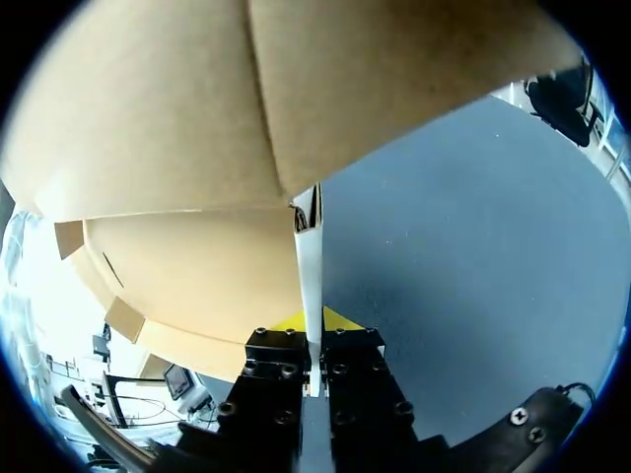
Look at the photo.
[INFO] depth reading for pixel <495, 246> (millimeters): 154
[INFO] camera depth of pixel <428, 153> (millimeters): 226
[INFO] pixel <218, 306> depth (from camera) (millimeters): 127
[INFO] camera distance difference pixel <456, 316> vs pixel <197, 293> (millimeters): 27
[INFO] depth at pixel <383, 216> (millimeters): 220
[INFO] pixel <240, 293> distance from lens (millimeters): 118
